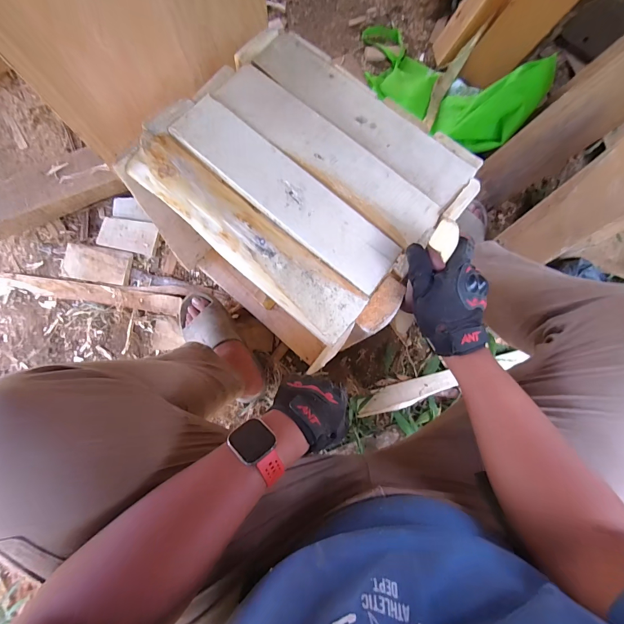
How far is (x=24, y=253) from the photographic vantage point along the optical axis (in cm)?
89.1

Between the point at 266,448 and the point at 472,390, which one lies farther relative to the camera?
the point at 472,390

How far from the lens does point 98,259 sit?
2.777 feet

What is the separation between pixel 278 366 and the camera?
0.786 metres

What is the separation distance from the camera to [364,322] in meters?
0.453

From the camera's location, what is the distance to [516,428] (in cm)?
37.2

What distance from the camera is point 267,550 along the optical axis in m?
0.341

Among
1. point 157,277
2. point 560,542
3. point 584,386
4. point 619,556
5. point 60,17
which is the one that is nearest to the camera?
point 619,556

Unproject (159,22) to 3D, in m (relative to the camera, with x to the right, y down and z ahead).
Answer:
(-0.261, -0.496, 0.560)

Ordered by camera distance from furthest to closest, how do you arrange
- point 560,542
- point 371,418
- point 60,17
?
point 371,418
point 60,17
point 560,542

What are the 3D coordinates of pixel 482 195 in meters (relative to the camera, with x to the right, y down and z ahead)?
(0.459, -0.313, 0.881)

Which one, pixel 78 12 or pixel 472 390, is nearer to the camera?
pixel 472 390

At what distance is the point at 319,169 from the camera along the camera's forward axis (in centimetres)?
49.8

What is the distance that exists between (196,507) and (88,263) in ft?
2.548

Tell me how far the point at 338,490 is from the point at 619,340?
0.381m

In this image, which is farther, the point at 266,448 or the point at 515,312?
the point at 515,312

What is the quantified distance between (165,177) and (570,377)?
61.6cm

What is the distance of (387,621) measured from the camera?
227 mm

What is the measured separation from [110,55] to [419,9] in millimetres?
1011

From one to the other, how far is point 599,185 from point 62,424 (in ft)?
3.165

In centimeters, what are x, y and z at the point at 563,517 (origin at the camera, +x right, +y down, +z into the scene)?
(24.9, 20.4, 32.4)

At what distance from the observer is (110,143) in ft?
2.342

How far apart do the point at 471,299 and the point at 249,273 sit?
0.296 meters
